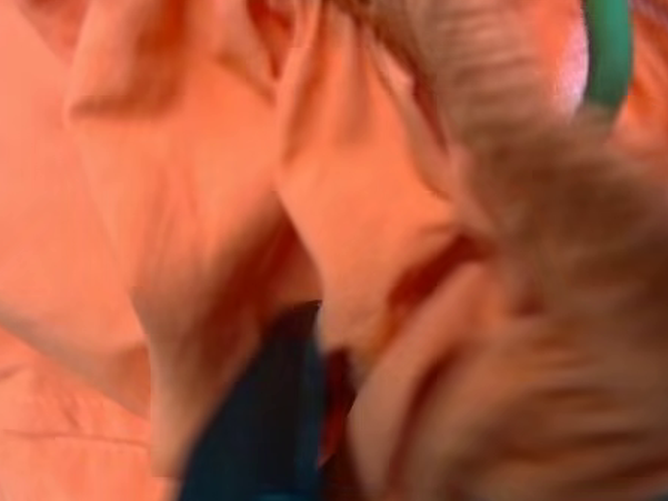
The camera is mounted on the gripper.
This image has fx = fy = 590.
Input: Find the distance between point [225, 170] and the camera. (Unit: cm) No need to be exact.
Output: Around 9 cm
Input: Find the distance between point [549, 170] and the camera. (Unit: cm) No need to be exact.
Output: Around 7 cm
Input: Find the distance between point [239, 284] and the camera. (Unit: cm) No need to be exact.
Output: Around 9 cm
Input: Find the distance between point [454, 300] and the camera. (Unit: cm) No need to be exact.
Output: Around 7 cm
